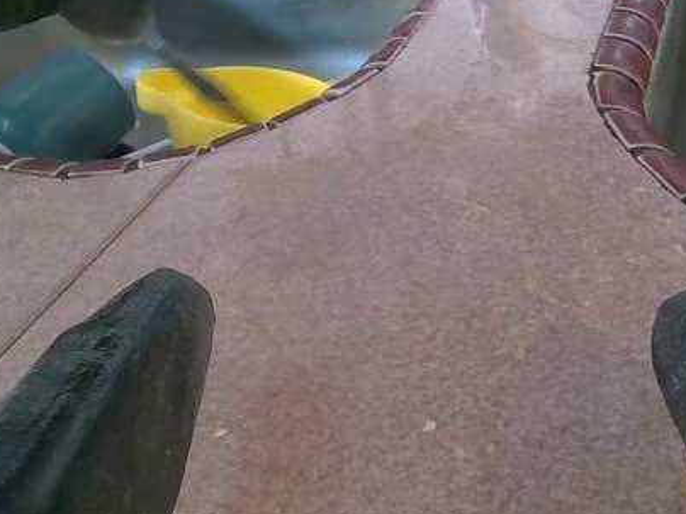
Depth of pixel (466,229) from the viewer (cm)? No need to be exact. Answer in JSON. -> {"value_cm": 15}
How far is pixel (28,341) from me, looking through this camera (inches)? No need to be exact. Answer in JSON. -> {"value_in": 6}
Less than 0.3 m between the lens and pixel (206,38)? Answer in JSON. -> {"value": false}
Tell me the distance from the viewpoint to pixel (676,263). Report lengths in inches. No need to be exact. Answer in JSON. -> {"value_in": 5}
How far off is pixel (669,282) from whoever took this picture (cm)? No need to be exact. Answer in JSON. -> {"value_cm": 13}
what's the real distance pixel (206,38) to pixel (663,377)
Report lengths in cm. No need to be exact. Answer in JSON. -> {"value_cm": 53}
